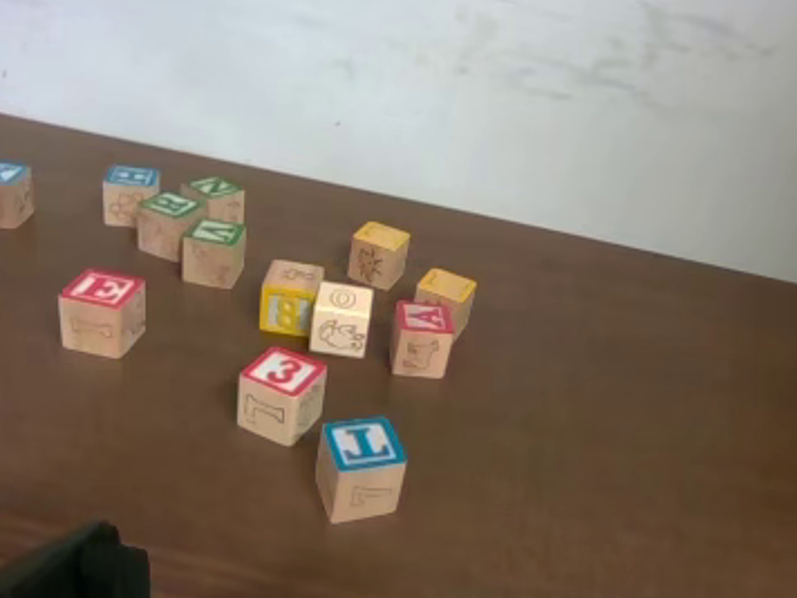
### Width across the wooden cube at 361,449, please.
Approx. 4.1 cm.

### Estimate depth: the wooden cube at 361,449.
Approx. 30.7 cm.

